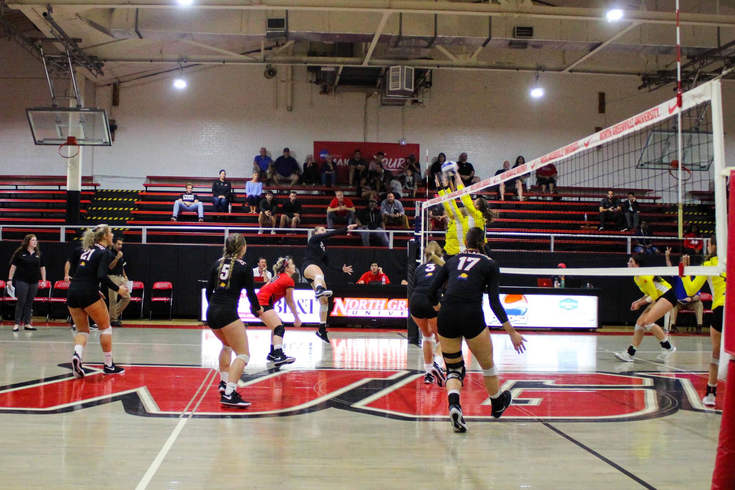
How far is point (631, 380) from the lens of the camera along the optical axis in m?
7.64

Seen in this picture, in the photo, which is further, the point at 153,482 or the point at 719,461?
the point at 153,482

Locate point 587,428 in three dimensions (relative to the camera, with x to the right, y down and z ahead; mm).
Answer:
(1966, 1641, 5250)

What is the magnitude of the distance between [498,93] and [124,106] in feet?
46.5

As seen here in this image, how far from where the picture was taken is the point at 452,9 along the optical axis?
13.7 meters

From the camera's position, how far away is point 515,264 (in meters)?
15.5

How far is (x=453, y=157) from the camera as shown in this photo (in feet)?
74.5

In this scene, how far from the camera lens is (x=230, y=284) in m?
5.86

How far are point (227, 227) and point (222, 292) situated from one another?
37.3 ft

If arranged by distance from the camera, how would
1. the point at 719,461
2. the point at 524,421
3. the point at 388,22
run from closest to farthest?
the point at 719,461
the point at 524,421
the point at 388,22

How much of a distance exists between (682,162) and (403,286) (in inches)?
356

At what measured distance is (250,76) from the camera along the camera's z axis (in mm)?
22219

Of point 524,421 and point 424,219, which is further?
point 424,219

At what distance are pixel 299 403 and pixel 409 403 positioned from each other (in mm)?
1143

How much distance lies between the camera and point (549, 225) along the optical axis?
18.8m

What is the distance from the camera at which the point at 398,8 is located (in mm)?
13719

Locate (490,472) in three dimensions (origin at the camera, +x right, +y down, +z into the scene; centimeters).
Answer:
(84, 156, 402)

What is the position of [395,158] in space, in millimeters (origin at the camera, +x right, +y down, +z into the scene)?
(1057, -3278, 22328)

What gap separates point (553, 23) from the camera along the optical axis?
15.5 metres

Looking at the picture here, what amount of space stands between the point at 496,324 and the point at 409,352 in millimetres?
5024

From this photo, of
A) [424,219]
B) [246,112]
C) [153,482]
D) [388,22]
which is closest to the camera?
[153,482]

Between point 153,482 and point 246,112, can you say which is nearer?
point 153,482

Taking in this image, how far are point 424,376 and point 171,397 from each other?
310 centimetres
